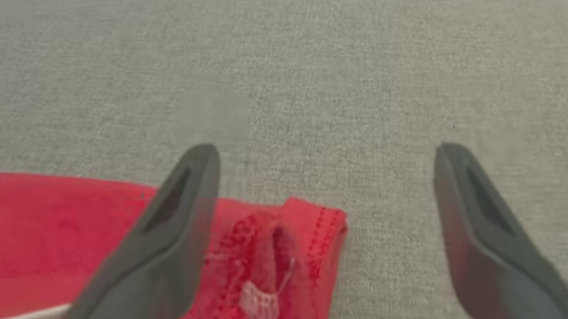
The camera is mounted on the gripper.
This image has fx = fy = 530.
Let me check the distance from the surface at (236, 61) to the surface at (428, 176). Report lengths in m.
~0.109 metres
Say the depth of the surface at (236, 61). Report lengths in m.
~0.252 metres
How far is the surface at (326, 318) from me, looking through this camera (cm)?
~15.1 centimetres
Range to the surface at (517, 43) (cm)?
~25.4 centimetres
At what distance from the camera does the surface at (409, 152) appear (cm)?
~20.4 centimetres
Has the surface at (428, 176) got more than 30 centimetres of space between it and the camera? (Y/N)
N
